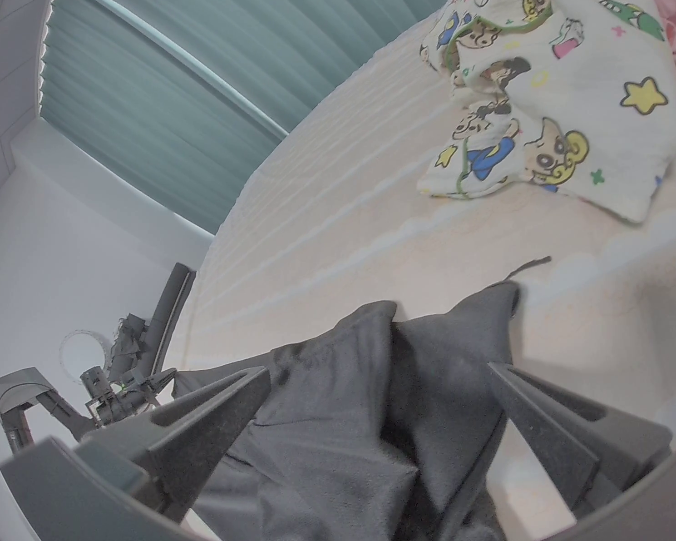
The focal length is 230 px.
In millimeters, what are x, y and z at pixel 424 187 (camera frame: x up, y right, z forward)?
(61, 64, 161)

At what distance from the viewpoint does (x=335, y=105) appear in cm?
67.5

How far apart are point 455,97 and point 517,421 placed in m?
0.255

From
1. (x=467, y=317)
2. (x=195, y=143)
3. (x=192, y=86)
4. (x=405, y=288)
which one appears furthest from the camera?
(x=195, y=143)

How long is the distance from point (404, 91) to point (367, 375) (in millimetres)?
413

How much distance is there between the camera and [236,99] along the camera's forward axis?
124.8 cm

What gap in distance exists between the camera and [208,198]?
6.657 ft

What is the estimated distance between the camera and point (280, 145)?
1170mm

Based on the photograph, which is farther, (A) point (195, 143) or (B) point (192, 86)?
(A) point (195, 143)

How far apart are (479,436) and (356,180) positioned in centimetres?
27.7

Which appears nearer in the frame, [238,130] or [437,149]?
[437,149]

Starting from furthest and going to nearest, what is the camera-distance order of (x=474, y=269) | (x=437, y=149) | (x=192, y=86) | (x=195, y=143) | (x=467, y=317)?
(x=195, y=143), (x=192, y=86), (x=437, y=149), (x=474, y=269), (x=467, y=317)

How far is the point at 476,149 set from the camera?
0.423 feet

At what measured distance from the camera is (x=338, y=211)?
27.7 centimetres

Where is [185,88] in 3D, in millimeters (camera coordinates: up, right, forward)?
(1171, -1067, 1171)

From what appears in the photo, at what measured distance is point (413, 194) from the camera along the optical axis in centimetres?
18.7

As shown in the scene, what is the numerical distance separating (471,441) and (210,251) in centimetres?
125.6

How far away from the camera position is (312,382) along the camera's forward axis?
153 mm

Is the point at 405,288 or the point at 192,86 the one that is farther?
the point at 192,86

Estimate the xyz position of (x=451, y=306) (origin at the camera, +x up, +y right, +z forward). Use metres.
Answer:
(-0.021, 0.064, 0.124)

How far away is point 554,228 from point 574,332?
0.056 metres

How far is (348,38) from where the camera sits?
908 mm

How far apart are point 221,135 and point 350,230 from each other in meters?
1.782
